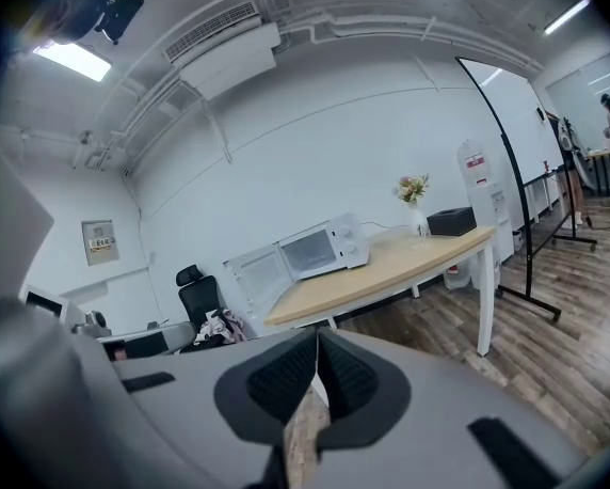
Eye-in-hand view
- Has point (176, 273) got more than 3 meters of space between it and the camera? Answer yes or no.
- No.
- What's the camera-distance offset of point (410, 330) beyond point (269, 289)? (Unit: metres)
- ~0.32 meters.
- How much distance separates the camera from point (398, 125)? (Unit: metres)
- ~1.31 meters.
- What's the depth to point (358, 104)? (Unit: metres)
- ~1.36 meters.
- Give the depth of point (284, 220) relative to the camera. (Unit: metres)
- ~1.57 meters.
